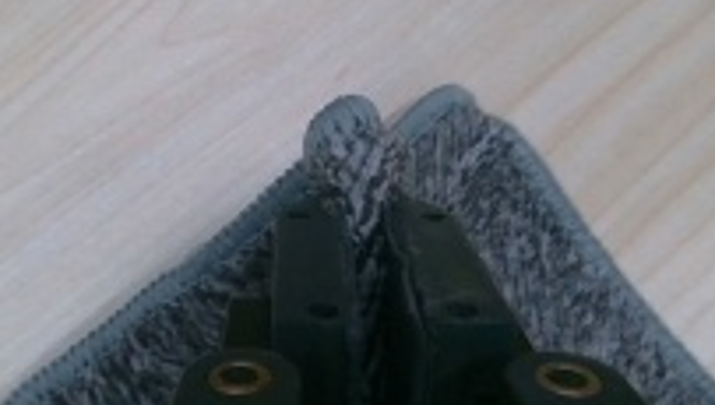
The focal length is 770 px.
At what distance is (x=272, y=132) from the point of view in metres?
0.172

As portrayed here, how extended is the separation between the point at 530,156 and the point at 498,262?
0.079ft

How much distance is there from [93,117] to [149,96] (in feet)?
0.045

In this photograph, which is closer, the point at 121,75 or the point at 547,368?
the point at 547,368

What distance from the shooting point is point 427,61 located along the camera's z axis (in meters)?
0.181

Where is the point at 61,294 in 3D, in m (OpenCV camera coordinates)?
(-0.063, 0.020, 0.158)

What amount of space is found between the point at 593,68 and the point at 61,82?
0.123 metres

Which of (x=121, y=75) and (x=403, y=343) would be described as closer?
(x=403, y=343)

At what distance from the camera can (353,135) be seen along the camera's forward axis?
0.138 metres

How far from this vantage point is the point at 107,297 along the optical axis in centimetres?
15.8

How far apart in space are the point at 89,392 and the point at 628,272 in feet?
0.374

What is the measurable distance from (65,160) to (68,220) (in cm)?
1.4

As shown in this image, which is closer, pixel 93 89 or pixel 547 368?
pixel 547 368

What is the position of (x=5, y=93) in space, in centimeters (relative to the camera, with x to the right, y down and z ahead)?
(-8.2, -2.5, 17.1)

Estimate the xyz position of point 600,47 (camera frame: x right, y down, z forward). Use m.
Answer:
(0.056, -0.036, 0.185)

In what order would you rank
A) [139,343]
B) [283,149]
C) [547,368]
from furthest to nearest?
[283,149], [139,343], [547,368]

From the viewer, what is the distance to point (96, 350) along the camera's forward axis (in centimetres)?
14.7

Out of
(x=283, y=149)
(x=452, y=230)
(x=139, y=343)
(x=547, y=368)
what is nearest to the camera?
(x=547, y=368)

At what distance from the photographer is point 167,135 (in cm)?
17.1

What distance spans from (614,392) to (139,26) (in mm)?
143

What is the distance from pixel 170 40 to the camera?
0.584 feet

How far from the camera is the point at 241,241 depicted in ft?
0.523

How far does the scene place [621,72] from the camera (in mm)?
183
